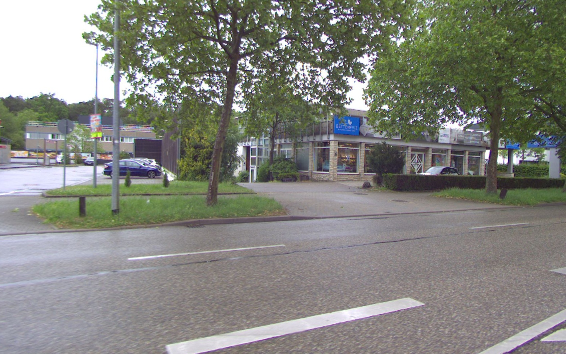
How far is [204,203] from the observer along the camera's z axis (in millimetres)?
11332

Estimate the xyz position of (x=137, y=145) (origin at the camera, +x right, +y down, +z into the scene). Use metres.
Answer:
(-25.27, -5.25, 60.94)

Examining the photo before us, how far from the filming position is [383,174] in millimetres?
22656

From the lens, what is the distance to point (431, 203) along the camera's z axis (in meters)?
15.9

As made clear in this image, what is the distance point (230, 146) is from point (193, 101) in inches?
173

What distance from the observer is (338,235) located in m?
8.06

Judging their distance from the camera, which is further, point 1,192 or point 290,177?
point 290,177

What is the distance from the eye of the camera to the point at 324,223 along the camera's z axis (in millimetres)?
9894

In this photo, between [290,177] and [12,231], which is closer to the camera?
[12,231]

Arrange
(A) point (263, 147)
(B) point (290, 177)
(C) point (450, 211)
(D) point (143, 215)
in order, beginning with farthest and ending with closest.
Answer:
(A) point (263, 147) → (B) point (290, 177) → (C) point (450, 211) → (D) point (143, 215)

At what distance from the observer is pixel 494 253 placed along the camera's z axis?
22.6ft

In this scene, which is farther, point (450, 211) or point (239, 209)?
point (450, 211)

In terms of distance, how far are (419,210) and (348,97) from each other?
501 cm

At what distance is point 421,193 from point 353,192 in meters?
4.12

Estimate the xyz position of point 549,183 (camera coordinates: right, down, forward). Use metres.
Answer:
(19.14, 0.43, 26.61)

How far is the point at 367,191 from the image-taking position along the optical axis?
19.8m

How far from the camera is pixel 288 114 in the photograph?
29674mm

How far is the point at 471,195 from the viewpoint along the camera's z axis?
19.0 meters

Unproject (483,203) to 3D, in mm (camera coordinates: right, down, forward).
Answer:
(9025, 1166, 16581)

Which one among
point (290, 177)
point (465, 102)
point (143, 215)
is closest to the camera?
point (143, 215)

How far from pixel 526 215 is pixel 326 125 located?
19057mm

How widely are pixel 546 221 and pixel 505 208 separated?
4270 mm

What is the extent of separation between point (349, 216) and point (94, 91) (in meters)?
12.1
